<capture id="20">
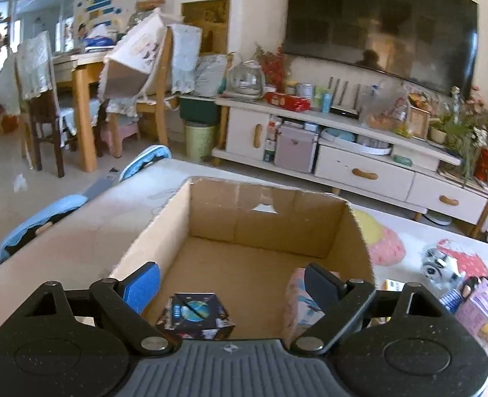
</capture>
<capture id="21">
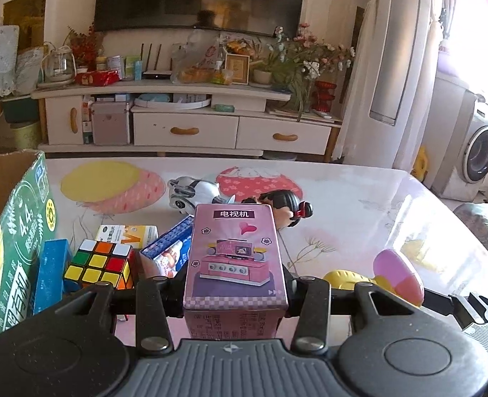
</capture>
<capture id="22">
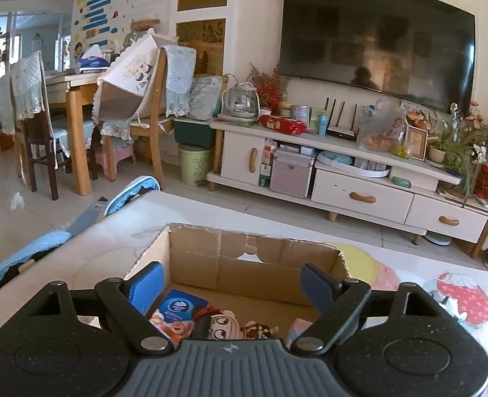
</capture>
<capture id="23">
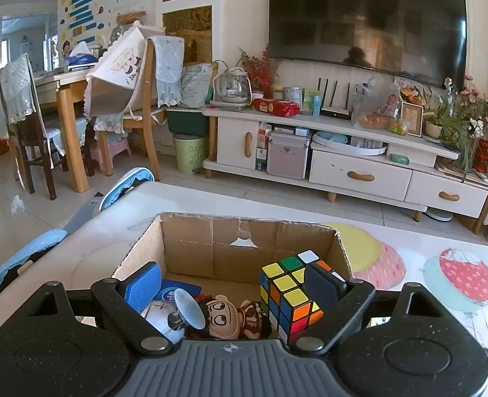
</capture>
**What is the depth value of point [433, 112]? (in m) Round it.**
About 1.2 m.

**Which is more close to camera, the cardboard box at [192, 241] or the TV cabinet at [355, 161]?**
The cardboard box sits closer.

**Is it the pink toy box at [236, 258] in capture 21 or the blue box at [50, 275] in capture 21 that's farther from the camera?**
The blue box is farther.

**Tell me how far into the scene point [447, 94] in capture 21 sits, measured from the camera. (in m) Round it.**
I'd estimate 1.3 m.

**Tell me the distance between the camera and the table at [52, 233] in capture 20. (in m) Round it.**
0.4 m.

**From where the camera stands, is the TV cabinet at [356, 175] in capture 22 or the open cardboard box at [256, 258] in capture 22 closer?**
Looks like the open cardboard box.

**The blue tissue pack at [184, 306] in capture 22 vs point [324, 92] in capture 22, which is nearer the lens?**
Going with the blue tissue pack at [184, 306] in capture 22.

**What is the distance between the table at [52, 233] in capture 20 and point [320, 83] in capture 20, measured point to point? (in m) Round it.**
Roughly 1.5 m.

